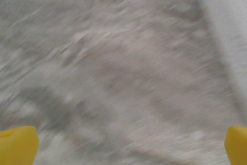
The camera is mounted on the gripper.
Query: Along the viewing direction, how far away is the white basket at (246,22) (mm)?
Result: 205 millimetres.
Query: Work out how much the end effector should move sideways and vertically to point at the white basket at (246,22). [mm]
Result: Right by 126 millimetres, up by 26 millimetres.
